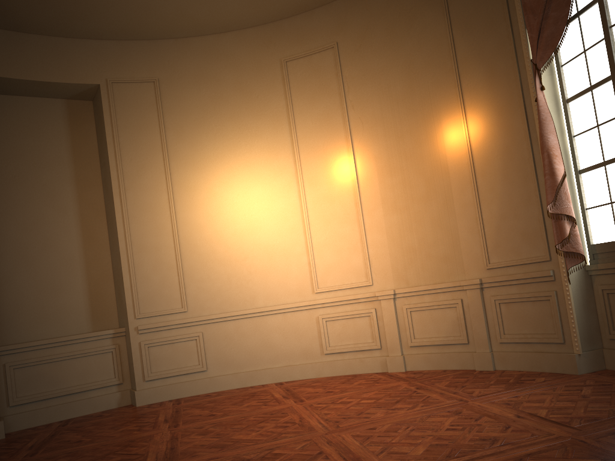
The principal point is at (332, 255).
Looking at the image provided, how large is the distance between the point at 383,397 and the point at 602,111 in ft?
9.66

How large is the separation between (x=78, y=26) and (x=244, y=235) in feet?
9.62

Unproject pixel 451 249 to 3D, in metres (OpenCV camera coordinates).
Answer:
(1.22, -0.06, 5.41)

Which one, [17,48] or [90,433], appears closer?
[90,433]

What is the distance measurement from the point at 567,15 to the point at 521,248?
6.35 ft

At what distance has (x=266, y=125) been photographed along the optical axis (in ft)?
20.9

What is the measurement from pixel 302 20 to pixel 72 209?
11.6 ft

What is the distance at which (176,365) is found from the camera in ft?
20.1

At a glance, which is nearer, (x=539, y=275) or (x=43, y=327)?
(x=539, y=275)

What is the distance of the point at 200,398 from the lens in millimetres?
5896

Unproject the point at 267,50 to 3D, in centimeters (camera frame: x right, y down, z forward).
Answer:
(-78, -246, 641)

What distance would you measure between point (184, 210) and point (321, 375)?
8.23ft

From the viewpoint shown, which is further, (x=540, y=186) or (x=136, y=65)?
(x=136, y=65)

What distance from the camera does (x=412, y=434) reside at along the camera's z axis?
3423 mm

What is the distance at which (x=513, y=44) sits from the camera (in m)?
4.68

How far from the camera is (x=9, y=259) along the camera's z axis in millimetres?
5930

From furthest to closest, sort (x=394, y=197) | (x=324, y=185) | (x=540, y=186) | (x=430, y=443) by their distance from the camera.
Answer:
(x=324, y=185) > (x=394, y=197) > (x=540, y=186) > (x=430, y=443)

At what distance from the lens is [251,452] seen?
3521 mm

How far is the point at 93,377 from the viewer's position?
236 inches

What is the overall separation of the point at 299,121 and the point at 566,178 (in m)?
3.09

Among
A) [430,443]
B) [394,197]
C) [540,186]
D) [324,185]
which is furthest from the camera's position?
[324,185]

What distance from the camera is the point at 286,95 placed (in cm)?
634

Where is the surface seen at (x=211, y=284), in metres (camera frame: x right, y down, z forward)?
(-1.42, 0.35, 6.28)
